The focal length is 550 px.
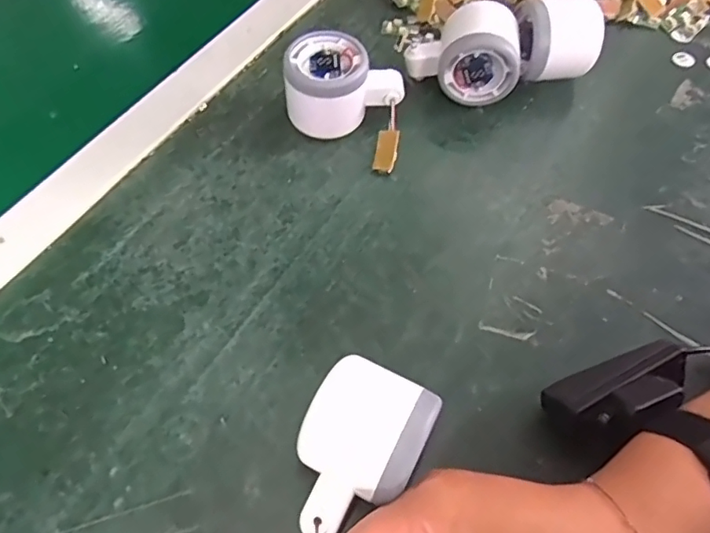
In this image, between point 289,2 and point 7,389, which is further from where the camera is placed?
point 289,2

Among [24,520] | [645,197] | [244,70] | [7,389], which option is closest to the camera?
[24,520]

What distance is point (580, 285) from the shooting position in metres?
0.35

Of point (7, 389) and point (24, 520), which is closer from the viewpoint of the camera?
point (24, 520)

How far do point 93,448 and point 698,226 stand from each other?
40.0 cm

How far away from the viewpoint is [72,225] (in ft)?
1.18

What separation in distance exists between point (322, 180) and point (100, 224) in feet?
0.50

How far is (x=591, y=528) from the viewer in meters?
0.21

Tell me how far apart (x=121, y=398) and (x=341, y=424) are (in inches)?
5.12

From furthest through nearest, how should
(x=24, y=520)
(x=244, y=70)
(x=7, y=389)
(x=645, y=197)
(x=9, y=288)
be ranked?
(x=244, y=70) > (x=645, y=197) > (x=9, y=288) > (x=7, y=389) > (x=24, y=520)

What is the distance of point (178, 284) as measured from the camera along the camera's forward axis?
0.34 meters

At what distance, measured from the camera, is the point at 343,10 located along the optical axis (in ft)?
1.58

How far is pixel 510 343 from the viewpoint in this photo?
330mm

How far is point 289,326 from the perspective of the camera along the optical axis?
1.086ft

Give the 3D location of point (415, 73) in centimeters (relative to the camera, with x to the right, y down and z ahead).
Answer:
(4.8, -15.1, 42.9)

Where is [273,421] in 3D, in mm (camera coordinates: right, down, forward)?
(-45, 85, 300)

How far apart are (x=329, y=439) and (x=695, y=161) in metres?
0.34

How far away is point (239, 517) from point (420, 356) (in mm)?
131

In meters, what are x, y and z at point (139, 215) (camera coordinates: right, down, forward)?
(-0.146, -0.035, 0.367)

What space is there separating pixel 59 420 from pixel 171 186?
0.17 m

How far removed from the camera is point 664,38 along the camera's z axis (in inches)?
18.75

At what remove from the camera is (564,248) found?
36.3 cm

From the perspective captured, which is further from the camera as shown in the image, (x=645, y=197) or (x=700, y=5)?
(x=700, y=5)
